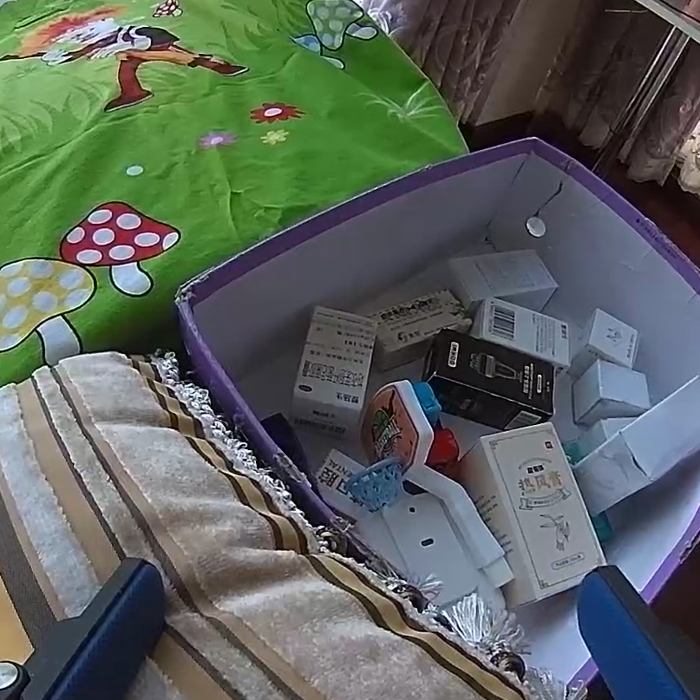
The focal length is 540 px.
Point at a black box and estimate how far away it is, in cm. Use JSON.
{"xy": [481, 381], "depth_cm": 32.6}
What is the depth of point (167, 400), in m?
0.185
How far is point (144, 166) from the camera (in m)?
0.269
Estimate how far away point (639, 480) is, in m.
0.268
